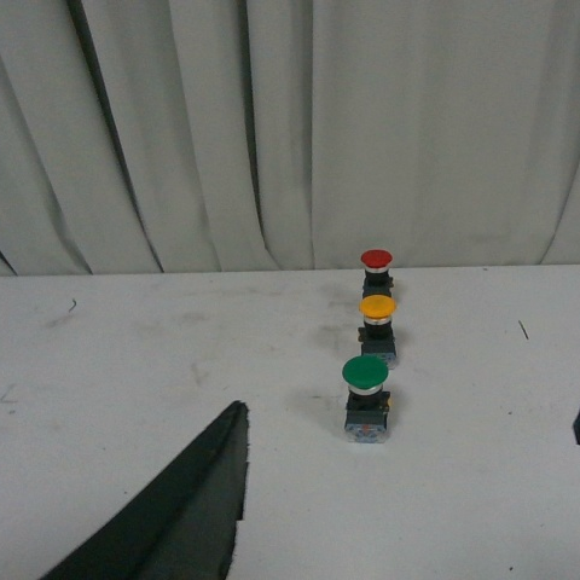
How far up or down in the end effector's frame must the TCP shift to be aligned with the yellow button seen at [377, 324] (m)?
Move the gripper 0.197 meters down.
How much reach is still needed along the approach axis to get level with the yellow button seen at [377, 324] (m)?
0.328 meters in the pointing direction.
